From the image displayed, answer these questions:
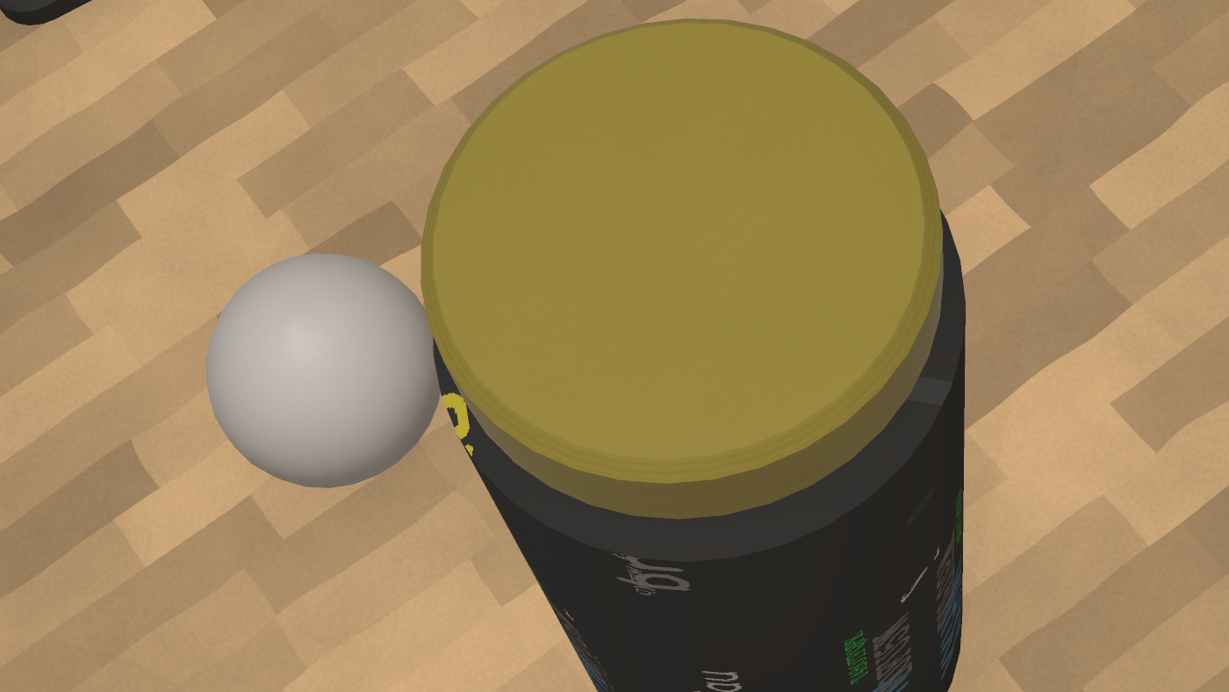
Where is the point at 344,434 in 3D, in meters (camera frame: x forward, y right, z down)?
(0.364, -0.047, 0.015)

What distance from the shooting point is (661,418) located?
0.23 m

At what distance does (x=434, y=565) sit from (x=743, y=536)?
0.505 ft

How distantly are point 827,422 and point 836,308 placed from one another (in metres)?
0.01

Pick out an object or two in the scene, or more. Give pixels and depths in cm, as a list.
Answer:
- jar (711, 361): 23.0 cm

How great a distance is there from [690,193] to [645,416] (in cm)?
2.8

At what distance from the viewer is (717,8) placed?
42.9 centimetres

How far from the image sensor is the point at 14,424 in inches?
16.18

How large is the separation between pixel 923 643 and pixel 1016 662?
0.06m

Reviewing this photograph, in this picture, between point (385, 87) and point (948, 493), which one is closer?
point (948, 493)

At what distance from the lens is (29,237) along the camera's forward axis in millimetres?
429

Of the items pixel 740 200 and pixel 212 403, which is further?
pixel 212 403

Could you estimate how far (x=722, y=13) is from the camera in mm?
428

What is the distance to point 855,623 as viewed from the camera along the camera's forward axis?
0.909ft

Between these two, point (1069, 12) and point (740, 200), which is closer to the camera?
point (740, 200)

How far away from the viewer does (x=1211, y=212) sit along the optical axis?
1.289ft

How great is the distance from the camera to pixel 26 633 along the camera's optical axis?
39.1 centimetres

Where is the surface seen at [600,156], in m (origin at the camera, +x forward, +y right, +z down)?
(0.243, -0.002, -0.022)
